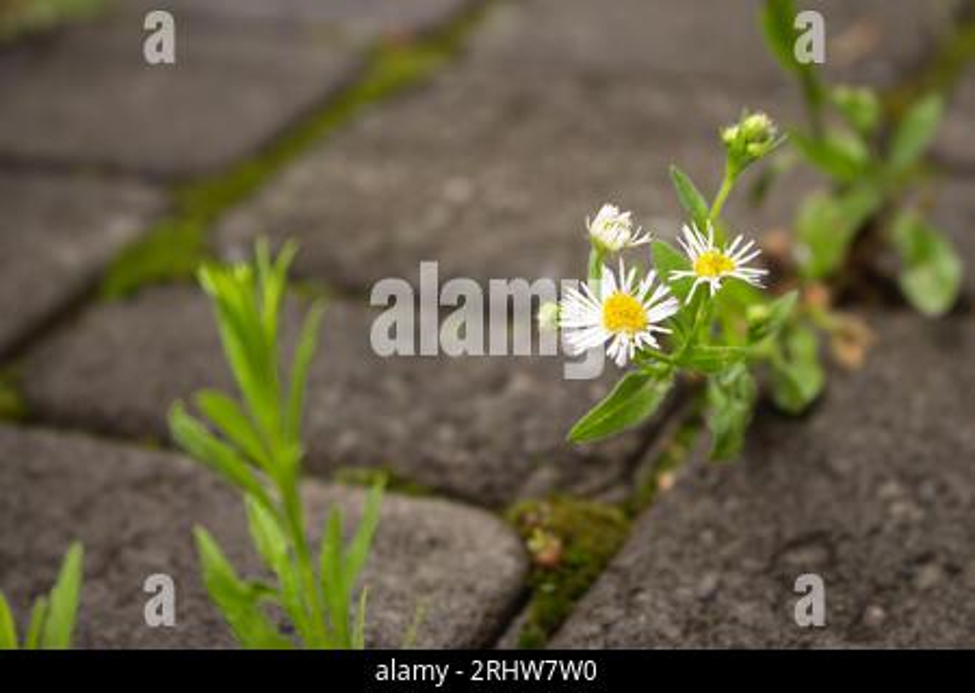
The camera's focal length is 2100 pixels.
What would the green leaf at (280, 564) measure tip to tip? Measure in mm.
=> At its longest, the green leaf at (280, 564) measures roughly 37 millimetres.
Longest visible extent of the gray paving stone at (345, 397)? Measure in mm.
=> A ruler laid along the gray paving stone at (345, 397) would read about 191 millimetres.
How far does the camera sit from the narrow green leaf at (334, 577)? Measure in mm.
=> Measured from the camera, the narrow green leaf at (334, 577) is 496 millimetres away.
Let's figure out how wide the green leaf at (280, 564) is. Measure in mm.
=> For the green leaf at (280, 564), the width is 6 millimetres.
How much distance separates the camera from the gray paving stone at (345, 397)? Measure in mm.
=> The gray paving stone at (345, 397) has a depth from the camera of 660 millimetres.
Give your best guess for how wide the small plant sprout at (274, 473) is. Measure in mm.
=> The true width of the small plant sprout at (274, 473) is 41 millimetres.
